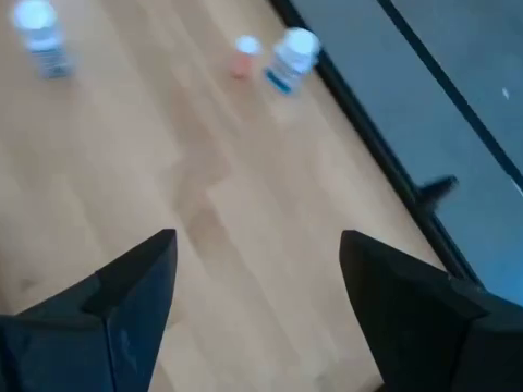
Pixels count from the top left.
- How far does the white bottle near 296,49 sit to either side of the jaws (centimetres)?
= right by 8.1
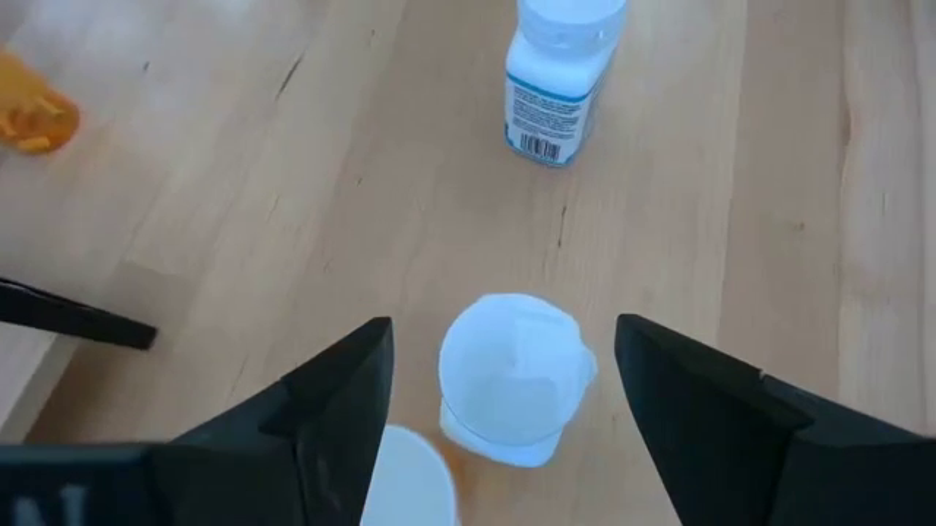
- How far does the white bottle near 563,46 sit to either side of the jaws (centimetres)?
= right by 2.3
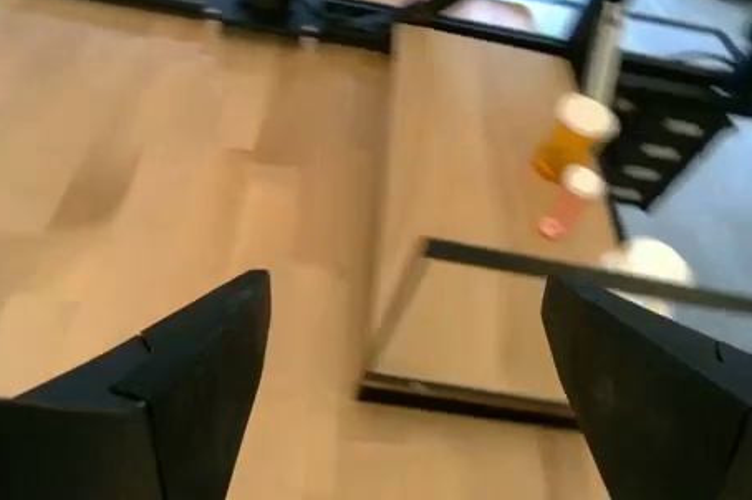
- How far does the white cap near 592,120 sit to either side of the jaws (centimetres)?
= right by 17.8
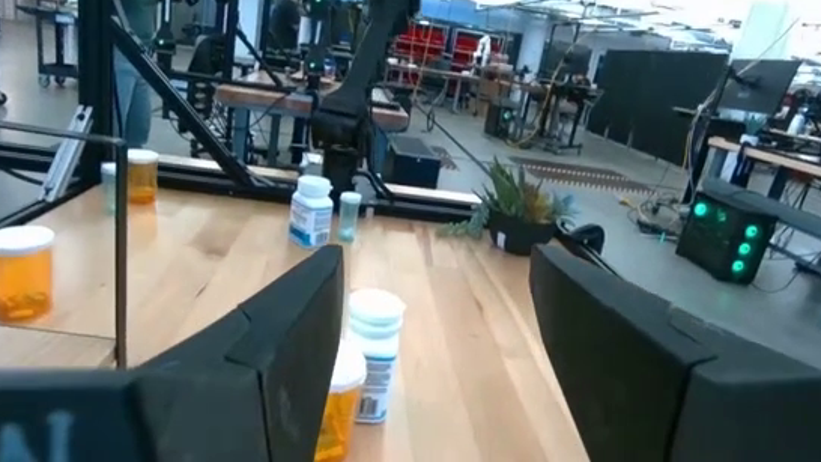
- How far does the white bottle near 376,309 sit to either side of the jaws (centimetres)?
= left by 2.6
